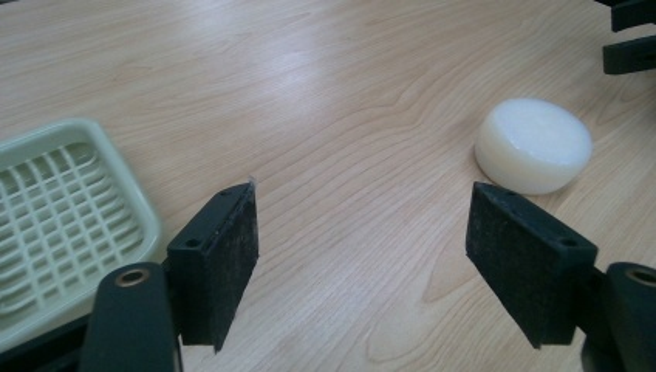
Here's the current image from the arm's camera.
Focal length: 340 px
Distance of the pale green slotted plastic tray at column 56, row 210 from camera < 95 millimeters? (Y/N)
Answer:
N
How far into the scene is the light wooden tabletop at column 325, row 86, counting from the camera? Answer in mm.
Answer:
about 284 millimeters
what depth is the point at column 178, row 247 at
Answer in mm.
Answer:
about 68 millimeters
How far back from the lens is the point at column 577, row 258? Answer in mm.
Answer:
about 66 millimeters
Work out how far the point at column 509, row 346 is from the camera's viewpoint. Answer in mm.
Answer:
about 165 millimeters
